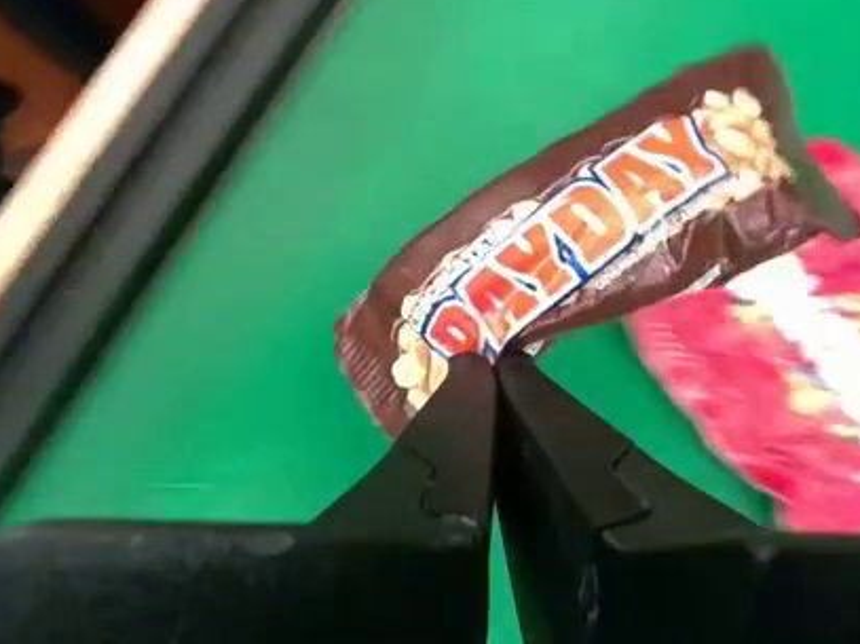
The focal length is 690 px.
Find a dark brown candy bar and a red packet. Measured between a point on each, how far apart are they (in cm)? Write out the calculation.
Dark brown candy bar: pixel (681, 191), depth ≈ 10.5 cm
Red packet: pixel (835, 370), depth ≈ 16.3 cm
Gap across the image ≈ 7.1 cm
Depth gap = 16.3 - 10.5 = 5.8 cm
Straight-line distance = √(gap across the image² + depth gap²) = √(7.1² + 5.8²) = 9.2 cm
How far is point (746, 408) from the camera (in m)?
0.16
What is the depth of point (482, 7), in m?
0.17
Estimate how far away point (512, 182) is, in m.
0.11
